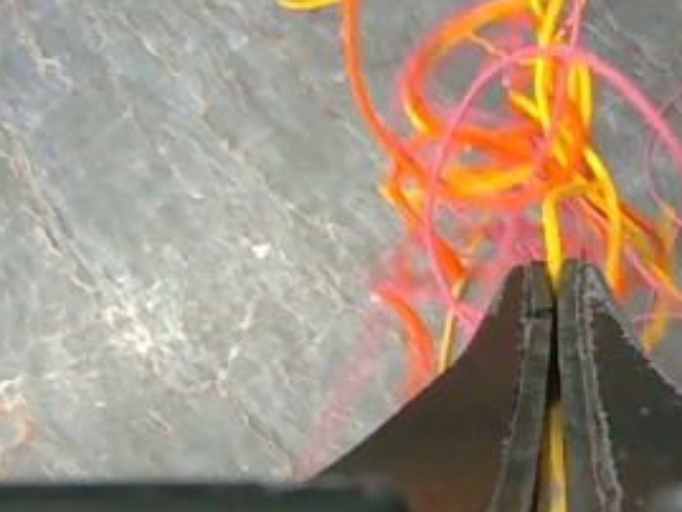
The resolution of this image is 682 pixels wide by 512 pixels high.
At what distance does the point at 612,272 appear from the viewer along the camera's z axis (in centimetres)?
34.2

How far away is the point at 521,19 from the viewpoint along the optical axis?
1.201 feet

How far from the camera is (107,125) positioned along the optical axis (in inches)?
15.25

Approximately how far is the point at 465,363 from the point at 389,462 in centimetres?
2.5

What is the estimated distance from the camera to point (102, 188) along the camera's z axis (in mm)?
383

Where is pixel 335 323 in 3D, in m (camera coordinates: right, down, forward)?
(0.000, 0.021, 0.356)

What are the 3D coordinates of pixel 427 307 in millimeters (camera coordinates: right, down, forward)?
(28, 16, 351)

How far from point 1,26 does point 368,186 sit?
143 millimetres

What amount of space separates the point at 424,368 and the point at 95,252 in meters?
0.114

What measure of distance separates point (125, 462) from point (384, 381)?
82 mm

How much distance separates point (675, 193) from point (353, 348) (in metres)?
0.114

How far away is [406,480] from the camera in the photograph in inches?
3.18

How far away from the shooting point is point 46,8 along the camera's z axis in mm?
402

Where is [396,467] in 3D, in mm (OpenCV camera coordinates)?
(5, 16, 84)

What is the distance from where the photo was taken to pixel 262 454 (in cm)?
35.2

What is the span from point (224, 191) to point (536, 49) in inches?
4.46

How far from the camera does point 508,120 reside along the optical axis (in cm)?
35.9

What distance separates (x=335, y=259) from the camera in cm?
36.1
